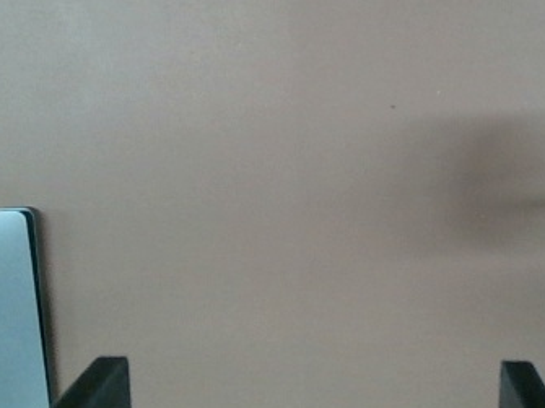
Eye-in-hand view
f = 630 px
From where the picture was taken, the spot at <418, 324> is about 57.8 cm away.
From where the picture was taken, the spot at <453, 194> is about 55.3 cm away.
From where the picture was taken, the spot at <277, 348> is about 60.1 cm away.
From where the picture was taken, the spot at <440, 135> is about 54.5 cm away.
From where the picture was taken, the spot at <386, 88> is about 54.5 cm away.
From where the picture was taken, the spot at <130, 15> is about 56.6 cm away.
